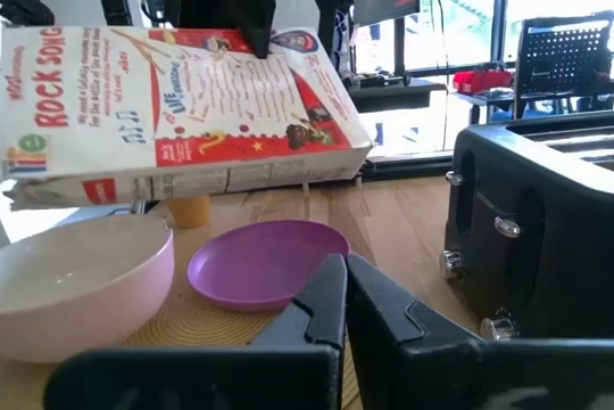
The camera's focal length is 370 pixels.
To turn away from the white bowl near [24, 292], should the wrist camera pan right or left? right
Should a hand pushing the toaster near [555, 255] toward the gripper rest on its left side, camera's view? no
From the wrist camera's view, if the gripper slides left, is it moving away from or toward the toaster near [555, 255]? away from
